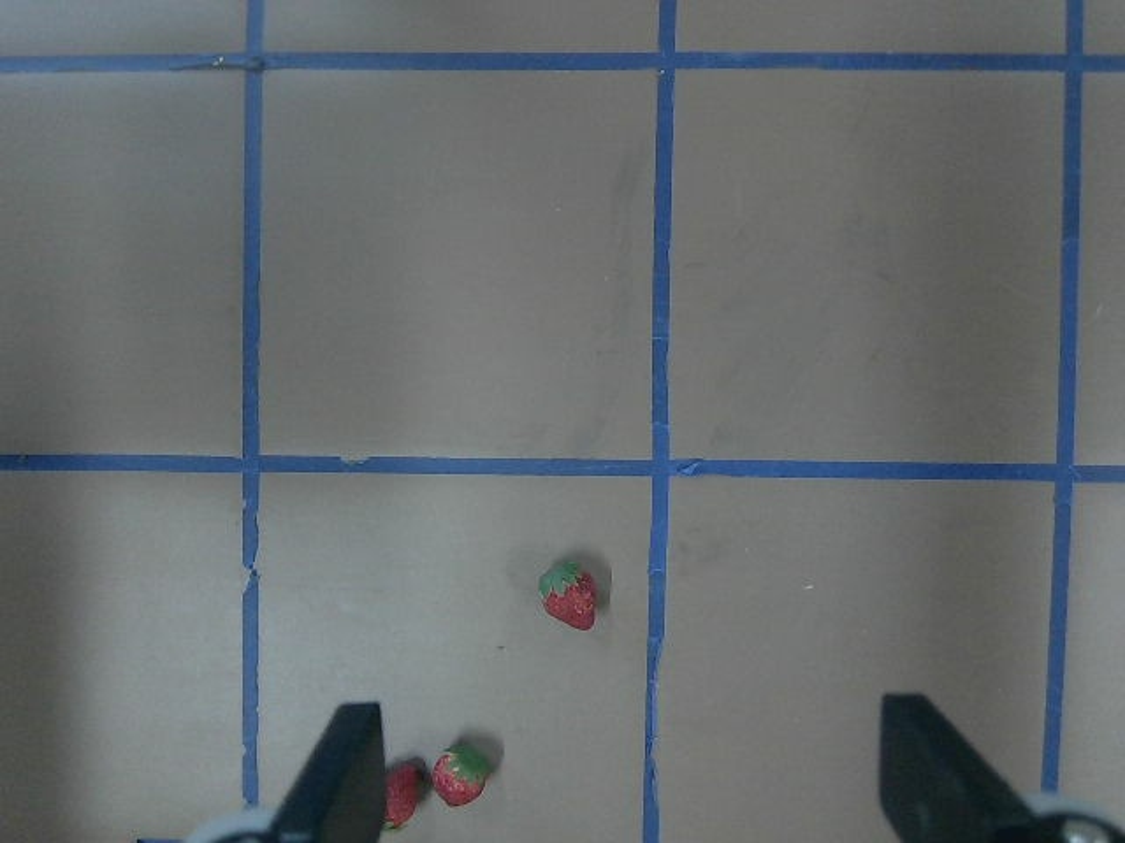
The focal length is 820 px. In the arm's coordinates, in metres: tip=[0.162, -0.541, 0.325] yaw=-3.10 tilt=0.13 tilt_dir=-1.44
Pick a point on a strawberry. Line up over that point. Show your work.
Strawberry: at (568, 589)
Spot straight below the gripper: (600, 536)
Gap right in the image ≈ -0.018 m
Gap up in the image ≈ -0.025 m
Image right, in the arm's axes = (cos(yaw), sin(yaw)) = (cos(-3.10), sin(-3.10)) = (-0.999, -0.042)
Image up, in the arm's axes = (-sin(yaw), cos(yaw)) = (0.042, -0.999)
Move = gap right × image right + gap up × image up = -0.018 × (-0.999, -0.042) + (-0.025) × (0.042, -0.999) = (0.017, 0.026) m
Goal = tip + move = (0.162, -0.541) + (0.017, 0.026) = (0.179, -0.515) m
Length of the move = √(0.017² + 0.026²) = 0.031 m
Lined up to begin with (within 0.02 m)? 0.031 ≥ 0.02, so no
